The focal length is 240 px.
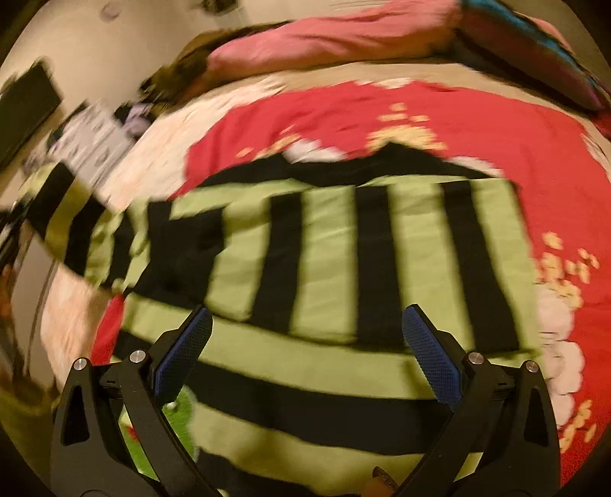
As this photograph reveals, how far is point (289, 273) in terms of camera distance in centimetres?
20.1

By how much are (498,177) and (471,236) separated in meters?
0.112

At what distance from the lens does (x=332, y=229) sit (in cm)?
21.5

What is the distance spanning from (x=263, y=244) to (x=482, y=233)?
203 mm

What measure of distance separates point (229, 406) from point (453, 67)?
0.826 m

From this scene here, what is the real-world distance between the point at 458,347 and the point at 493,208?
0.169m

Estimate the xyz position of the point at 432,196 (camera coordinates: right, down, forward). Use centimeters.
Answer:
(11.8, -4.4, 19.2)

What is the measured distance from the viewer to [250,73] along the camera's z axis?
2.219 ft

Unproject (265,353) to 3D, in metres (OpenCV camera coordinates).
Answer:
(-0.031, 0.085, 0.166)

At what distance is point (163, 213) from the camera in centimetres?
28.2

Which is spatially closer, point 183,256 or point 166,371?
point 166,371

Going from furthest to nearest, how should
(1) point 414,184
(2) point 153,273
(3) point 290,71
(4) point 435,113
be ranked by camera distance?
(3) point 290,71 > (4) point 435,113 > (2) point 153,273 > (1) point 414,184

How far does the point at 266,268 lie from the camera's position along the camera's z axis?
20.9 centimetres

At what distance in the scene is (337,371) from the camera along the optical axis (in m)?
0.146

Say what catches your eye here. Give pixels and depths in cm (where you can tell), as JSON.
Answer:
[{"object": "red blanket", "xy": [419, 118], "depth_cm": 28.1}, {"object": "pink pillow", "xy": [325, 38]}]

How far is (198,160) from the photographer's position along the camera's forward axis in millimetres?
336

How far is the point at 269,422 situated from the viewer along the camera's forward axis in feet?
0.437

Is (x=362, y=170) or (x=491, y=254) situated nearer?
(x=491, y=254)
